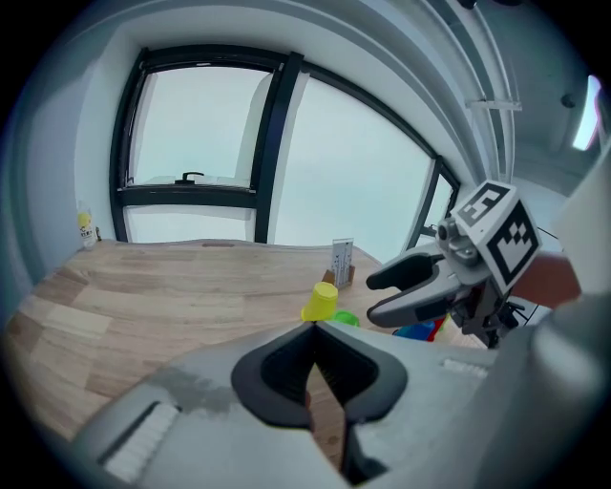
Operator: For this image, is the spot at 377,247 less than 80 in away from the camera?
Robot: yes
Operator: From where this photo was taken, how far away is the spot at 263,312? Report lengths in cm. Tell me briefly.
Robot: Relative to the camera, the spot at 263,312 sits at a depth of 28.1 cm.
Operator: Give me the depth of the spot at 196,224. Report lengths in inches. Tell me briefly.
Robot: Measured from the camera, the spot at 196,224 is 28.5 in away.
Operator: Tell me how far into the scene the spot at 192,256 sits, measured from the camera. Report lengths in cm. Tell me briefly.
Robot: The estimated depth of the spot at 192,256 from the camera is 40.0 cm.
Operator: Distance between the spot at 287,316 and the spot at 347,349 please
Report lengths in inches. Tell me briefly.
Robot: The spot at 347,349 lies at a distance from the spot at 287,316 of about 9.7 in.
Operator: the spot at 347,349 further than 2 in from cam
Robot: yes
